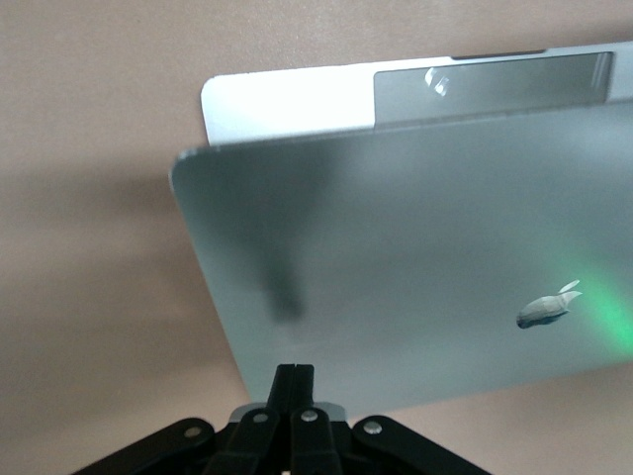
distance camera to point (x=54, y=369): 21.8 centimeters.
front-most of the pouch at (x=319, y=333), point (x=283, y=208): Not found.
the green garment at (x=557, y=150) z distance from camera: No green garment in this image.
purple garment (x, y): Not in this picture.
